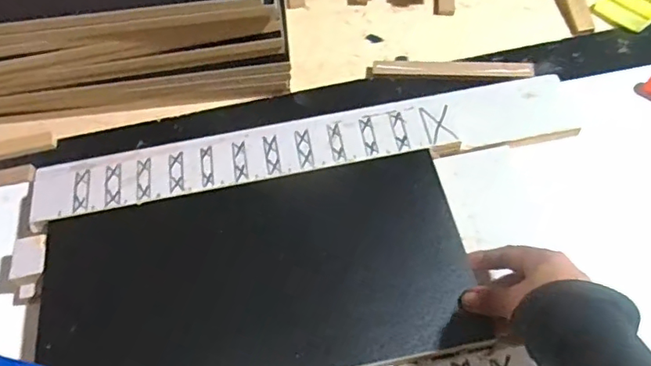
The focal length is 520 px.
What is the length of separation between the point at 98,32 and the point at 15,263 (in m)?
0.239

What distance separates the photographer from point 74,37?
1.725ft

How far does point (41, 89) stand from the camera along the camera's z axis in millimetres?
574

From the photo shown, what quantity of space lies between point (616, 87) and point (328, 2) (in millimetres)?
359

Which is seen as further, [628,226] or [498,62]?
[498,62]

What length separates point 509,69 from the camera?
58.9 cm

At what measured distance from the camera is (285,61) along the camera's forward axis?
0.577 meters

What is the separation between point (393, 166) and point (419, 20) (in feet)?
0.852

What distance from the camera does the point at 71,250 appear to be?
0.459 meters

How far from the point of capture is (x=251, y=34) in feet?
1.832

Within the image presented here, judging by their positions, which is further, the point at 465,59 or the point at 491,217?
the point at 465,59

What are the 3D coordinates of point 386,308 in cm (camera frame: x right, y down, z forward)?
(5.0, 10.4, 42.6)

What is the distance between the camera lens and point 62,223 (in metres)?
0.475

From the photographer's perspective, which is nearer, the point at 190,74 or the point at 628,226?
the point at 628,226

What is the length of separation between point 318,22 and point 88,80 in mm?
286

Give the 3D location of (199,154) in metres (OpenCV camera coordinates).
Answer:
(-0.124, -0.028, 0.506)

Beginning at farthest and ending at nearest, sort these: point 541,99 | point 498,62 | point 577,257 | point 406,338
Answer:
point 498,62
point 541,99
point 577,257
point 406,338

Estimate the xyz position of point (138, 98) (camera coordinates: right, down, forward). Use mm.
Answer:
(-217, -98, 599)

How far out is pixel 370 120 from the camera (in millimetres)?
511

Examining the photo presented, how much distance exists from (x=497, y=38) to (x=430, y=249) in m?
0.314

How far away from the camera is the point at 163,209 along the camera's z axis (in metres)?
0.475

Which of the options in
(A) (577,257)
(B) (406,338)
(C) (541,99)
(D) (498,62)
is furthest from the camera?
(D) (498,62)

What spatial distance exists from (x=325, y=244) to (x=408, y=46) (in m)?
0.302
